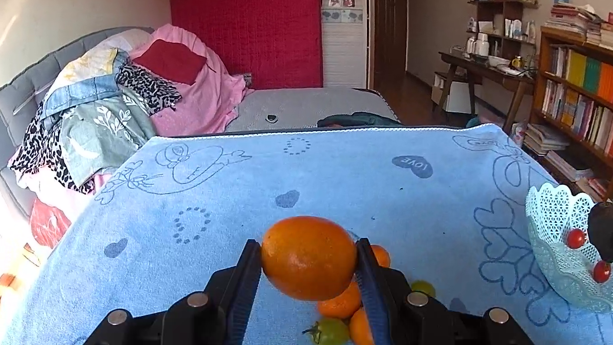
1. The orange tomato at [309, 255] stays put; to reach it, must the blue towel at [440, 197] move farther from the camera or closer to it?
closer
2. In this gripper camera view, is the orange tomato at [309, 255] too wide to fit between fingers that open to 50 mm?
no
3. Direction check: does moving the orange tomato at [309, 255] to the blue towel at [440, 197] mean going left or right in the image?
right
